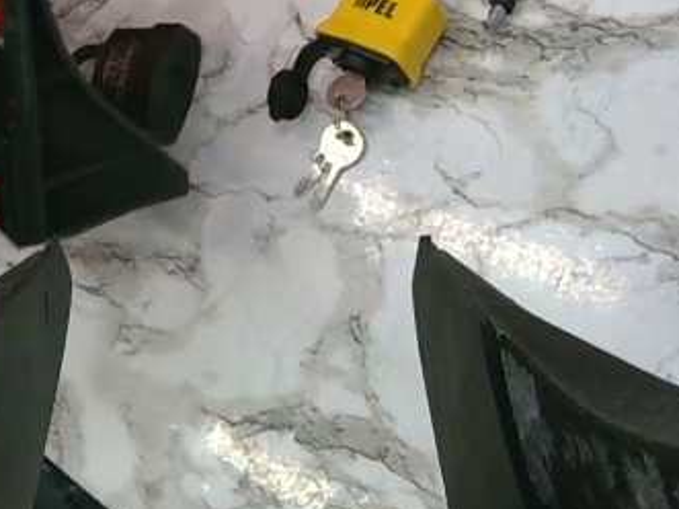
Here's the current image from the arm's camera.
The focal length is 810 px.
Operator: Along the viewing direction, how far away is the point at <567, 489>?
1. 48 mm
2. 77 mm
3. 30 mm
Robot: 2. 77 mm
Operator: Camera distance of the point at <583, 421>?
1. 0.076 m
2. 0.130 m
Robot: 1. 0.076 m
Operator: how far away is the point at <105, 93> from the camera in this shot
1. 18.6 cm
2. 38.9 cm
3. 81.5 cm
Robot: 2. 38.9 cm
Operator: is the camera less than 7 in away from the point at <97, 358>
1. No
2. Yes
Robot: 1. No
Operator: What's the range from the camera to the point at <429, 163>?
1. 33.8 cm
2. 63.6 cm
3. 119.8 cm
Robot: 1. 33.8 cm
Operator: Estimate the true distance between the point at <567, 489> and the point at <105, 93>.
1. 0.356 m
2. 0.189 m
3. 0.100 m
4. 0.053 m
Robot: 1. 0.356 m
